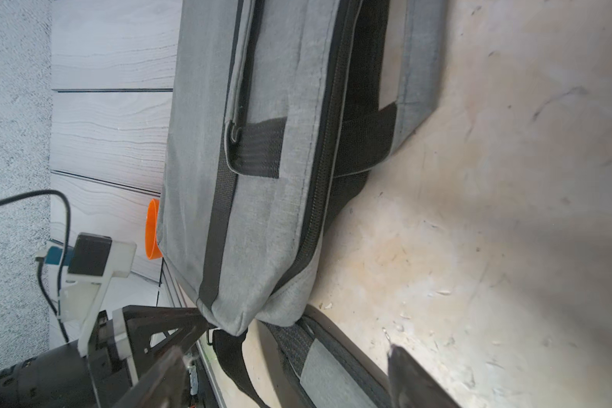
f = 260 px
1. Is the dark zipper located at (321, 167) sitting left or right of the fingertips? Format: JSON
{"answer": "right"}
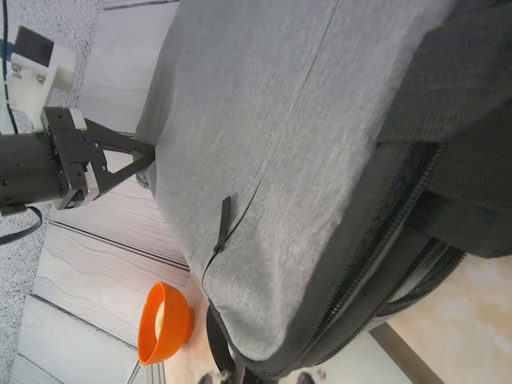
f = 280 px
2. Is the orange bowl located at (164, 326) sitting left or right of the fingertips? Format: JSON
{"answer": "left"}
